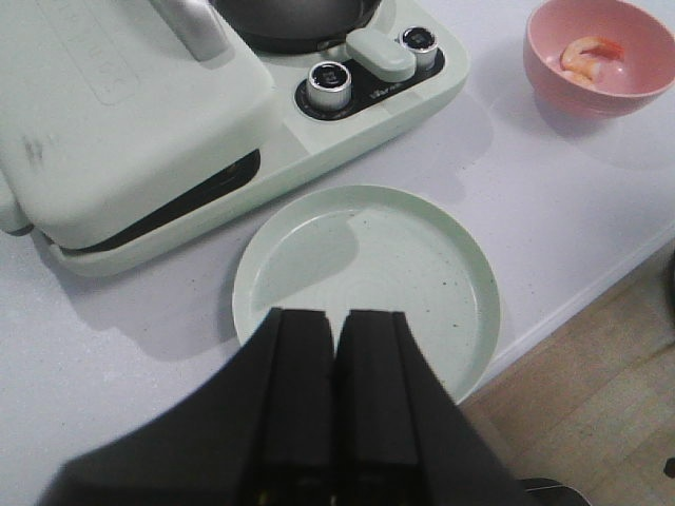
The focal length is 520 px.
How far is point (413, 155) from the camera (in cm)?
44.8
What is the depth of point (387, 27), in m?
0.443
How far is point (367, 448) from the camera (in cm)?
7.2
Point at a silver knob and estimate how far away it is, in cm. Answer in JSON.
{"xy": [329, 78], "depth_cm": 38.2}
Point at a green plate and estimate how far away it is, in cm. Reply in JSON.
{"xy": [345, 248], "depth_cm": 39.1}
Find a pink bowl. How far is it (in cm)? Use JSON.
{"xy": [629, 83], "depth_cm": 48.7}
